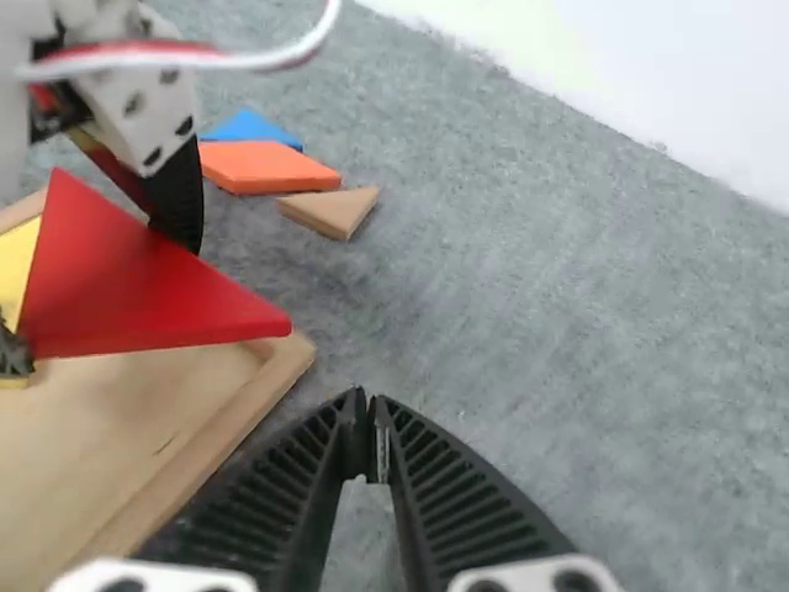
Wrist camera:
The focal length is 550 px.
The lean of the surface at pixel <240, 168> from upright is 87 deg.
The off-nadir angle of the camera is 40 deg.
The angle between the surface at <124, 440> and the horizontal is 2 deg.
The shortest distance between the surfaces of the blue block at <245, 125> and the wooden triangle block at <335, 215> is 3.1 cm.
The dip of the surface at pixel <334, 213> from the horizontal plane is 3 deg.
